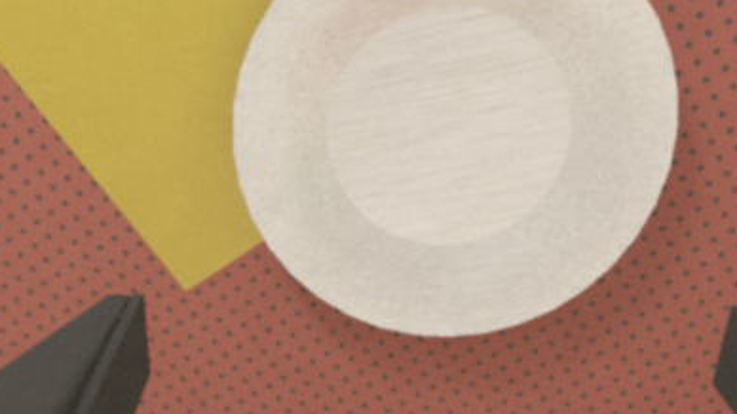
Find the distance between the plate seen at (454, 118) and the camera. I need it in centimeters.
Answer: 42.7 centimeters
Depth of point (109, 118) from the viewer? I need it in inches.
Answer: 16.9 inches
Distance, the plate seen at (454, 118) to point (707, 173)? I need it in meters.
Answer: 0.141 meters
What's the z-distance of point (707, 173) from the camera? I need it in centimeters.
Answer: 44.3 centimeters
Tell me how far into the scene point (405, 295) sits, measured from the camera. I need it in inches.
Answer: 17.6 inches
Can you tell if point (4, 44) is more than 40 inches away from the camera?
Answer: No
